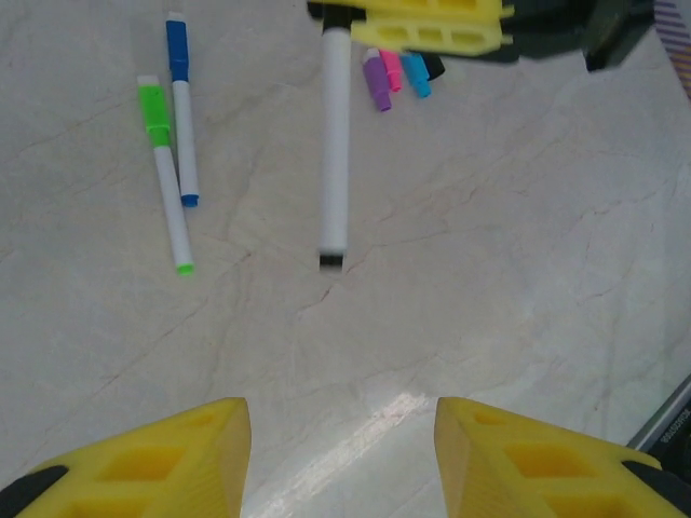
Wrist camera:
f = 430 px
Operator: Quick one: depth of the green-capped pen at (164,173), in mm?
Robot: approximately 234 mm
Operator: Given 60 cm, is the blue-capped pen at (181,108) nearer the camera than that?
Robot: yes
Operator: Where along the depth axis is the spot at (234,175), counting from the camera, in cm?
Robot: approximately 25.6 cm
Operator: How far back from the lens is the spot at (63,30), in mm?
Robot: approximately 231 mm
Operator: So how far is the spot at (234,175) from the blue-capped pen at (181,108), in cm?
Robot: approximately 4.7 cm
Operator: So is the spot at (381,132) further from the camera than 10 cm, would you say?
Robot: yes
